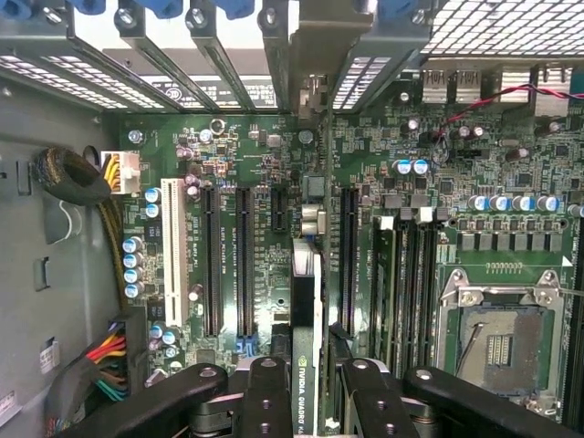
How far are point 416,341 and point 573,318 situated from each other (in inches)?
3.84

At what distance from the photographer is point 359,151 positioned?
0.691 ft

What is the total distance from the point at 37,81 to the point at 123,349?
14.1 cm

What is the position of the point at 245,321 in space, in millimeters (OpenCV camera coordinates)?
(-28, 60, 220)

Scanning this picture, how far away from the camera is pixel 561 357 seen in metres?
0.221

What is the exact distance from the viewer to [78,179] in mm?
162

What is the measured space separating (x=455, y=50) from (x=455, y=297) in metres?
0.138

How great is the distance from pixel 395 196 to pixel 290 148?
0.068 metres

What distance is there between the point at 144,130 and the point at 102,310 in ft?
0.356

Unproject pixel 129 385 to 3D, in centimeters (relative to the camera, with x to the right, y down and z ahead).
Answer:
(-9.3, 9.3, 20.3)

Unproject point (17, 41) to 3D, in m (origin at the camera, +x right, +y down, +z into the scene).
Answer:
(-0.080, -0.053, 0.104)

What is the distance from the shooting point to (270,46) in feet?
0.359

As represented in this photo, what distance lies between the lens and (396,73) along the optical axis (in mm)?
134

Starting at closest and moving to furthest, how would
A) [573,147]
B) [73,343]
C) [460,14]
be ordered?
[460,14] < [73,343] < [573,147]

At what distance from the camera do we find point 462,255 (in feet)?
0.708

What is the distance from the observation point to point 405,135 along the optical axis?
0.685 feet

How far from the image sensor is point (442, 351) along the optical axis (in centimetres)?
22.1

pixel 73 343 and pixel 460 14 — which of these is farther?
pixel 73 343

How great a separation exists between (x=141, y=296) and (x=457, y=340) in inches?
7.73

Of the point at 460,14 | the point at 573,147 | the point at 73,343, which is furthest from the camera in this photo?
the point at 573,147

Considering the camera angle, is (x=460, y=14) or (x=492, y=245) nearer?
(x=460, y=14)

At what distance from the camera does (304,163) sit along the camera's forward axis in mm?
212

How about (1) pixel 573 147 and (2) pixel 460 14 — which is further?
(1) pixel 573 147
